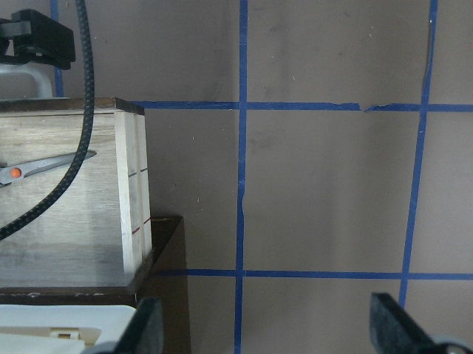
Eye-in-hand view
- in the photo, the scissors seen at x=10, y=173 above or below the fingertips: above
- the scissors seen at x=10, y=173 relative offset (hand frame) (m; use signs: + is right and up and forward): (-0.247, 0.042, 0.194)
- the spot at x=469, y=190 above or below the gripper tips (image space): above
